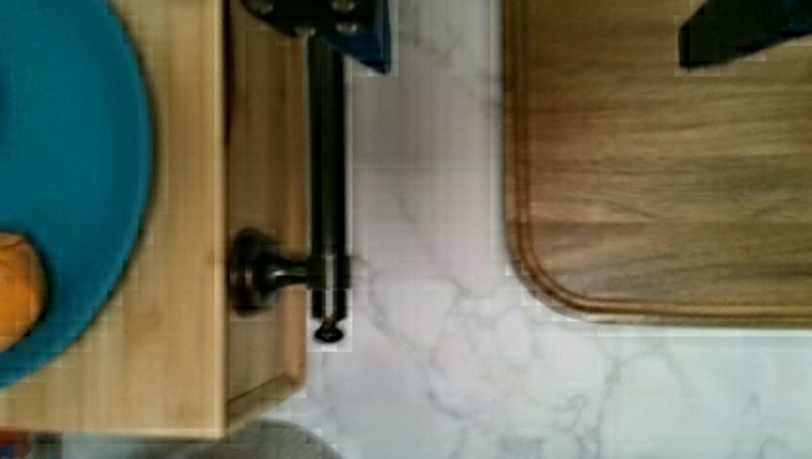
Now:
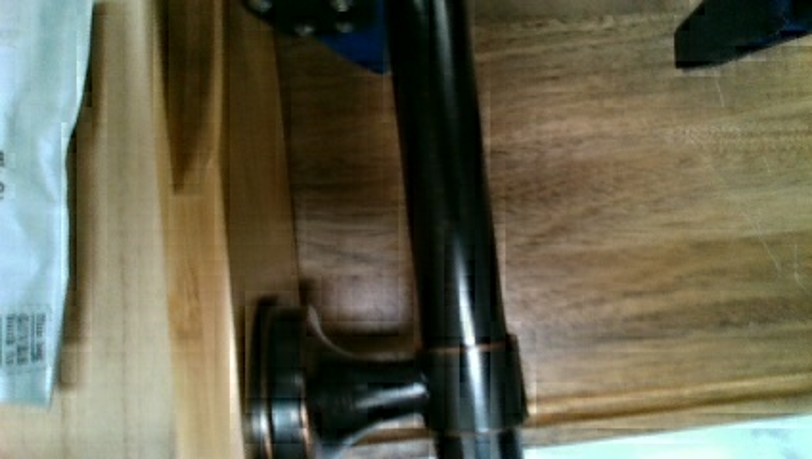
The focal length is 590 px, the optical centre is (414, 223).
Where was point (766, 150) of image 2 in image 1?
out of view
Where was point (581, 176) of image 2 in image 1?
[789, 177]
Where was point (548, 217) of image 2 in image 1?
[766, 199]
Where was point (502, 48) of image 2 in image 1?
[745, 97]
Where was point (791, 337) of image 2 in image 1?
out of view
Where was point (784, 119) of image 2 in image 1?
out of view
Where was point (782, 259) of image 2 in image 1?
out of view
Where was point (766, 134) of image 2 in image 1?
out of view
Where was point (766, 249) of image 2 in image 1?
out of view
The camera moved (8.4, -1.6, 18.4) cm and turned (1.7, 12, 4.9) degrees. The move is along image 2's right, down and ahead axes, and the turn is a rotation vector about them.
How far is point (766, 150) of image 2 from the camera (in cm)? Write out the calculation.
Same point in image 1: out of view, so can't triangulate
Depth ≈ 22.2 cm
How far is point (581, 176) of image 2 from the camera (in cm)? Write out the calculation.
Same point in image 1: (789, 177)
Lens distortion: small
Without the rotation = (789, 177) rotated by (-1.7, -12, -4.9) degrees = (629, 175)
Disparity in x = 629 − 581 = 48 px
Pixels from centre = 629 − 414 = 215 px
Depth = (focal length × move right − pixels from centre × move ahead) ÷ disparity = (590 × 8.4 − 215 × 18.4) ÷ 48 = (4956 − 3956) ÷ 48 = 1000 ÷ 48 = 20.8 cm
